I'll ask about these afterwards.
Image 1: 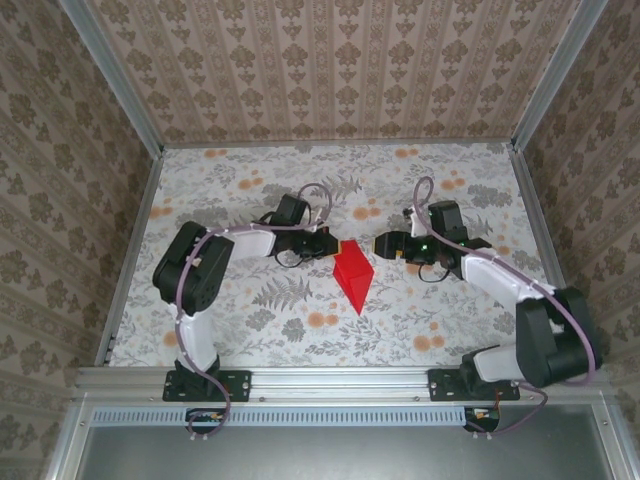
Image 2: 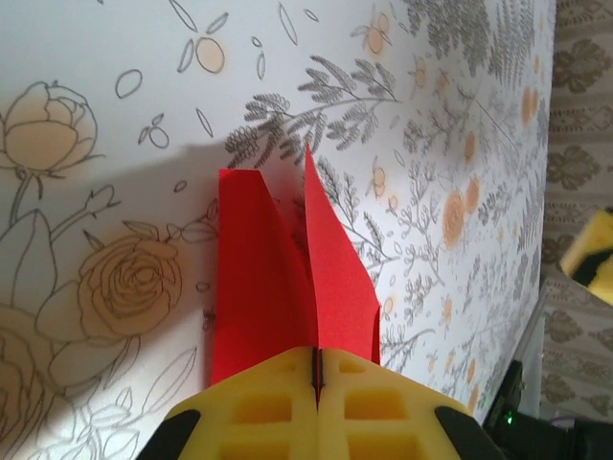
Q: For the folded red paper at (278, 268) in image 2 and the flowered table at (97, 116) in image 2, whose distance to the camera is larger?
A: folded red paper
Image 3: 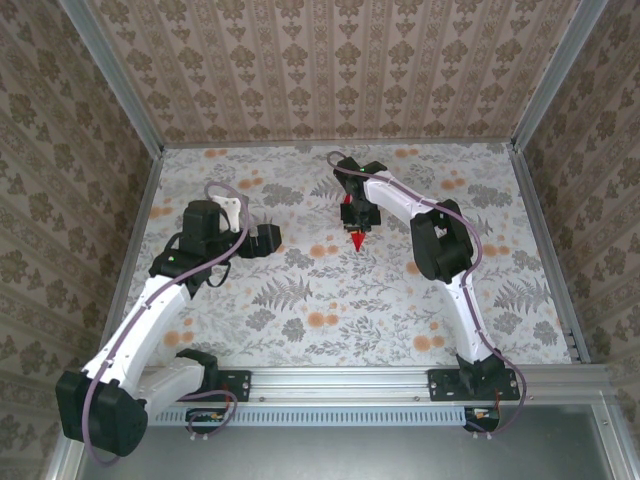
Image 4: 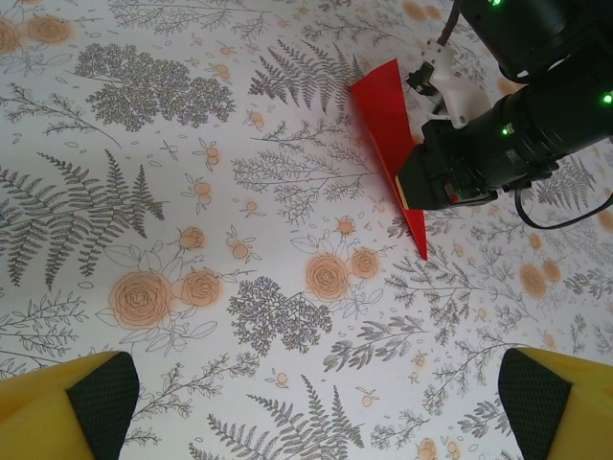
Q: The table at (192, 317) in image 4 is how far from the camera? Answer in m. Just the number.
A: 0.269
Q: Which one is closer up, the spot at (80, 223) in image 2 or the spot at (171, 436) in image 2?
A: spot at (171, 436) in image 2
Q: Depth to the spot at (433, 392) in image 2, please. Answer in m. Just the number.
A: 0.068
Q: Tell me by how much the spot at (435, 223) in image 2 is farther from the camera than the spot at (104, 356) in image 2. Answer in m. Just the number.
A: 0.146
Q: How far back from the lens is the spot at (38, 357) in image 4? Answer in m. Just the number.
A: 0.226
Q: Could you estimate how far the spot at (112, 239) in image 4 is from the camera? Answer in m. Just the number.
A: 0.267
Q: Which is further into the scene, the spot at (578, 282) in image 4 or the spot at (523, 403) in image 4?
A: spot at (578, 282) in image 4
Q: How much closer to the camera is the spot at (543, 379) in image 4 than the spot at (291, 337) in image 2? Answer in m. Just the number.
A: 0.050
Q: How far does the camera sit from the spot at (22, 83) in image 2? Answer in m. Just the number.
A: 0.073
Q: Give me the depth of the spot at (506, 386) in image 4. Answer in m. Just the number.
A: 0.090
